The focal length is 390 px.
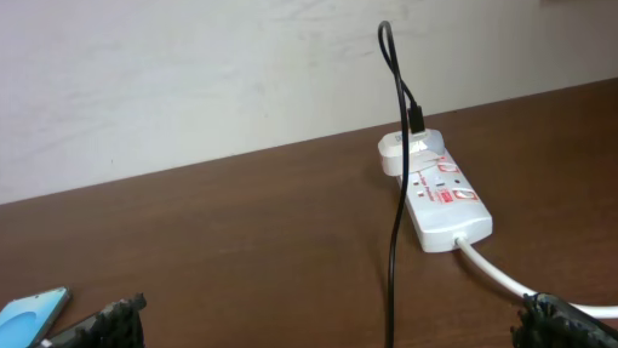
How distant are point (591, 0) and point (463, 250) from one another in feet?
1.508

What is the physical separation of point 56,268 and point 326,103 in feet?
1.359

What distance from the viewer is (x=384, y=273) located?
340 mm

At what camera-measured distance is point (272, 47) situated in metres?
0.571

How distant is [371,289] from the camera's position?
1.071 feet

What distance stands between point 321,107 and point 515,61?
0.300m

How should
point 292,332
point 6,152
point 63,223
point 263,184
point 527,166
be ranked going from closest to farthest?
1. point 292,332
2. point 527,166
3. point 263,184
4. point 63,223
5. point 6,152

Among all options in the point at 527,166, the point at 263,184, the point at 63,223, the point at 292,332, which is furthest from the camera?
the point at 63,223

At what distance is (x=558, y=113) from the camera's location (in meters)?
0.523

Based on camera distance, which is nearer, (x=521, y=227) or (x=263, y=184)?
(x=521, y=227)

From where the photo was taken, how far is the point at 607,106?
19.97 inches

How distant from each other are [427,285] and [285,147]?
37.1cm

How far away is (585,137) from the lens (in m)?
0.451

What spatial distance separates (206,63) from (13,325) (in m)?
0.386

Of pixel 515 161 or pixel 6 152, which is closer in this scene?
pixel 515 161

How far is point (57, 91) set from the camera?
1.993ft

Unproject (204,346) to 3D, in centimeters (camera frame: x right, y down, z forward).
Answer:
(-8.3, 13.8, 31.8)

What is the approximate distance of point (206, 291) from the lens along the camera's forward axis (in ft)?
1.228

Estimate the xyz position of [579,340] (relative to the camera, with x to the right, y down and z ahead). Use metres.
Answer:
(0.051, 0.031, 0.071)

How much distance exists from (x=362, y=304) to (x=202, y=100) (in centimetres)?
42.0

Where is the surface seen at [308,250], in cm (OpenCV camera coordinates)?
(0.0, 7.6, 39.2)

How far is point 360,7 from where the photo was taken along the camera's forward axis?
54.2cm

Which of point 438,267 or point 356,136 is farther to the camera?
point 356,136
